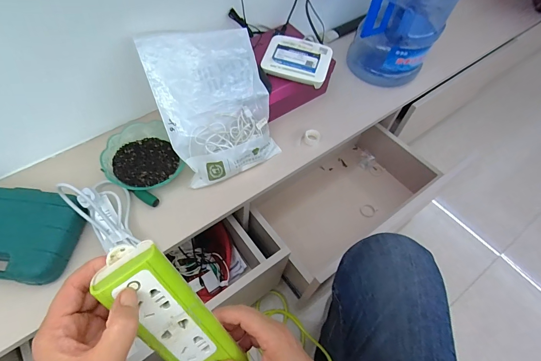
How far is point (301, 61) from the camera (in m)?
0.688
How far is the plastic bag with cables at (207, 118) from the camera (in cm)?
63.9
